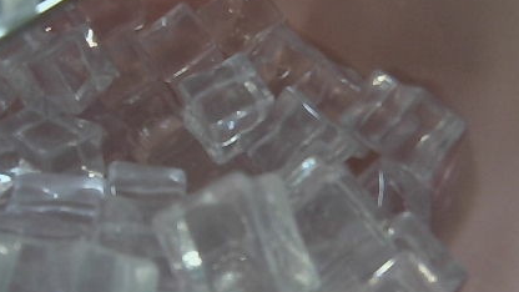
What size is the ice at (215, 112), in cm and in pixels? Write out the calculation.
Real size ≈ 3.0 cm
Opposite edges: (190, 130), (261, 82)
Size in the image = √((261 - 190)² + (130 - 82)²) = 86 px
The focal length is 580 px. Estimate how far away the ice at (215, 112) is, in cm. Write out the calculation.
Depth = focal length × real size / size in the image = 580 × 3.0 / 86 = 20.2 cm
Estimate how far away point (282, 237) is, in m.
0.138
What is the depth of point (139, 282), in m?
0.124
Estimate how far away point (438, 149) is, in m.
0.172
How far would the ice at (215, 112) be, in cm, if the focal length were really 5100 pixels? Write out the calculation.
Depth = focal length × real size / size in the image = 5100 × 3.0 / 86 = 177.9 cm
